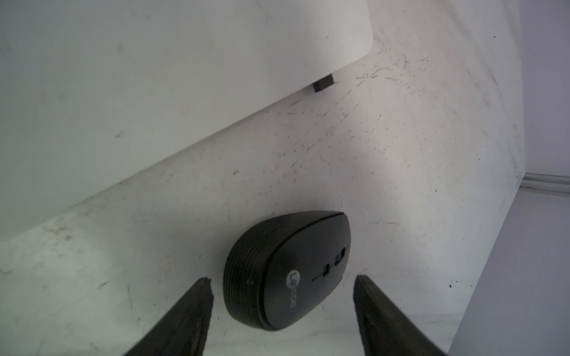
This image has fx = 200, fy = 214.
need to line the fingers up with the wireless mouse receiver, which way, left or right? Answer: Right
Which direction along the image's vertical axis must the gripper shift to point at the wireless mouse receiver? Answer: Up
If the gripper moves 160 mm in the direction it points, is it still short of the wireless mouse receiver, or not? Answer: No
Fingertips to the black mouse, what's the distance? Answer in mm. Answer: Approx. 11 mm
